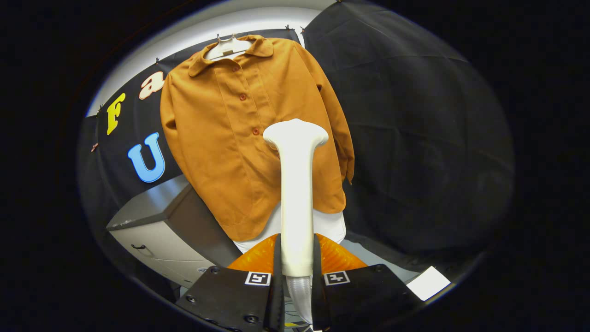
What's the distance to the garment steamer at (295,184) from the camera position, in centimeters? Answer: 13.5 centimeters
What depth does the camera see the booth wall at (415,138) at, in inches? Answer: 18.4 inches
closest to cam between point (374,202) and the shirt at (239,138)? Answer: The shirt at (239,138)
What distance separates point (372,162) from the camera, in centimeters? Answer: 75.0 centimeters
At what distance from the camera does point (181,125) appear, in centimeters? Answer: 25.8 centimeters
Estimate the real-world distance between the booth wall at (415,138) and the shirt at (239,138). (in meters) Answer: 0.629 meters
